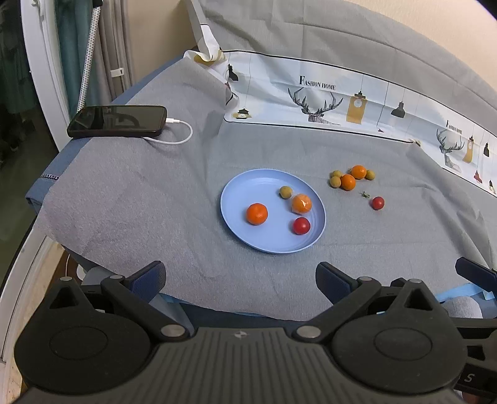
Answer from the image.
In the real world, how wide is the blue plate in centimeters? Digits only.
19.6

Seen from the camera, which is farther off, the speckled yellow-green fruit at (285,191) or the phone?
speckled yellow-green fruit

